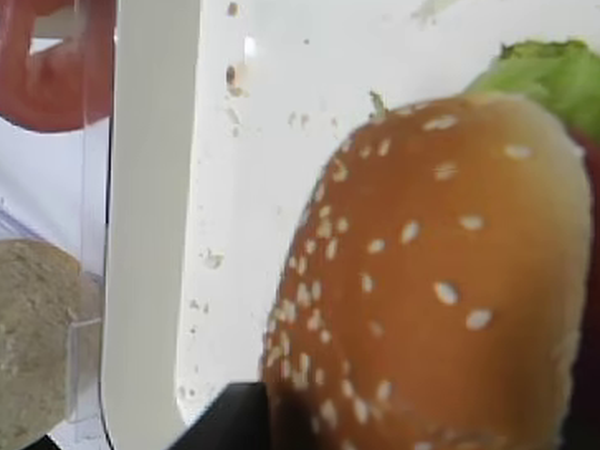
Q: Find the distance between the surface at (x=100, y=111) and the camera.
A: approx. 27.4 cm
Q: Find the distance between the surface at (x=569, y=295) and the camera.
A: approx. 8.4 cm
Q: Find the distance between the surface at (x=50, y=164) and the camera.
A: approx. 35.1 cm
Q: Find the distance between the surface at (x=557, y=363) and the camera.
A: approx. 8.5 cm
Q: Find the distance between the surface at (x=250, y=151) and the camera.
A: approx. 25.0 cm
